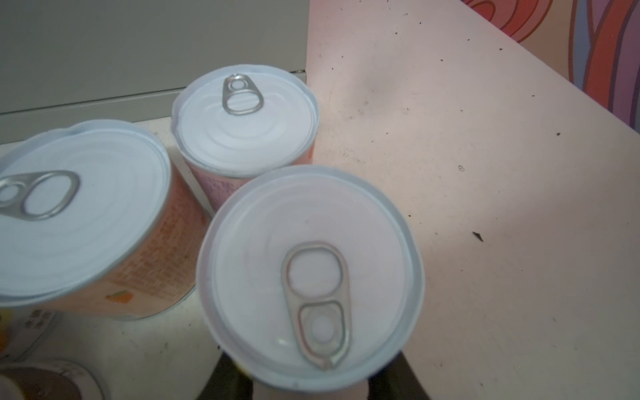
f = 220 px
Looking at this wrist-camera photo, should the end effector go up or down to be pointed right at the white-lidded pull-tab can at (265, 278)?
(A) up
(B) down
(A)
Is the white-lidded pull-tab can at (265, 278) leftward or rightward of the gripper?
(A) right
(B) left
(B)
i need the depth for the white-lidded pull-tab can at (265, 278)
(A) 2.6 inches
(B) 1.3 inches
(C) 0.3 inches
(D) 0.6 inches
(A)
